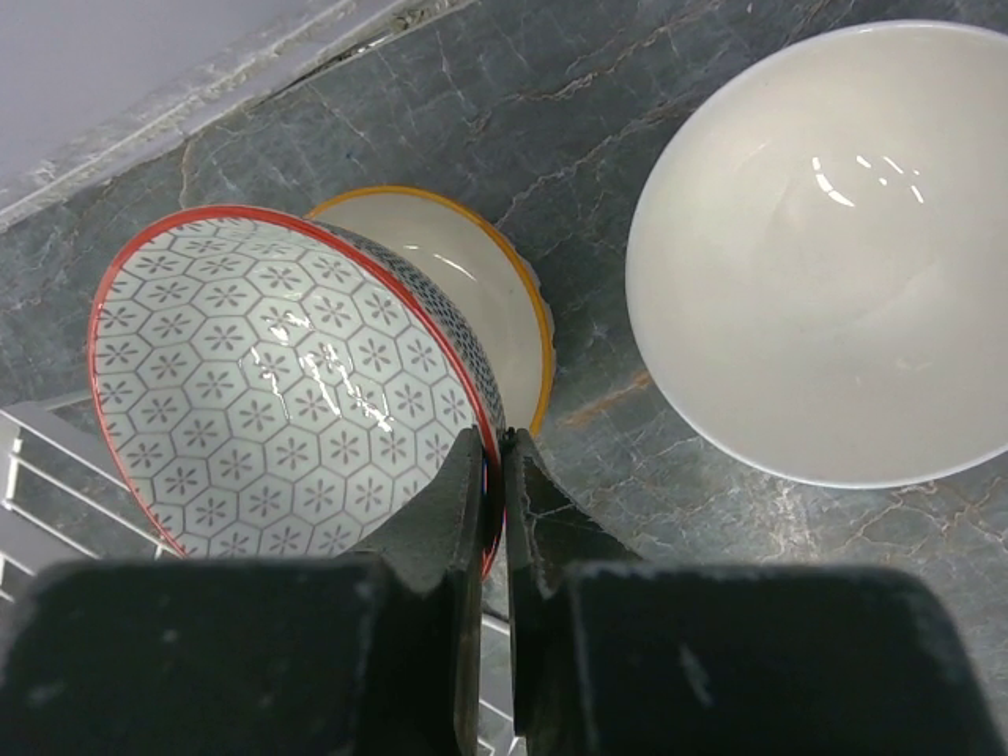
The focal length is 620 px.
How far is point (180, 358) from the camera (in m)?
0.160
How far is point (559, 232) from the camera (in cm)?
23.8
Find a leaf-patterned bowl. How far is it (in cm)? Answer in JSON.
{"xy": [289, 381], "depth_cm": 16.1}
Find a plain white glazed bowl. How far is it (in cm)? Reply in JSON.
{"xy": [816, 255], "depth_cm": 18.8}
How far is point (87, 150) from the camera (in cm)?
26.6
